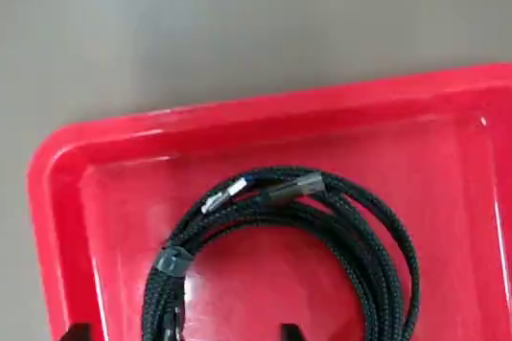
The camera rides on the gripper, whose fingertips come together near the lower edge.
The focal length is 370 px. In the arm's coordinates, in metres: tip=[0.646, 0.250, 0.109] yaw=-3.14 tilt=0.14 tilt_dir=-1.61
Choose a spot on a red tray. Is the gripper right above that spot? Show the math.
Red tray: at (444, 256)
Spot straight below the gripper: (197, 287)
Gap right in the picture ≈ 0.174 m
Gap up in the picture ≈ 0.022 m
Picture right, in the arm's axes = (cos(yaw), sin(yaw)) = (cos(-3.14), sin(-3.14)) = (-1.000, -0.002)
Picture up, in the arm's axes = (-sin(yaw), cos(yaw)) = (0.002, -1.000)
Move = gap right × picture right + gap up × picture up = 0.174 × (-1.000, -0.002) + 0.022 × (0.002, -1.000) = (-0.174, -0.022) m
New position = tip + move = (0.646, 0.250) + (-0.174, -0.022) = (0.472, 0.228) m
Distance to move = √((-0.174)² + (-0.022)²) = 0.175 m
Lined up (within 0.02 m)? 0.175 ≥ 0.02, so no
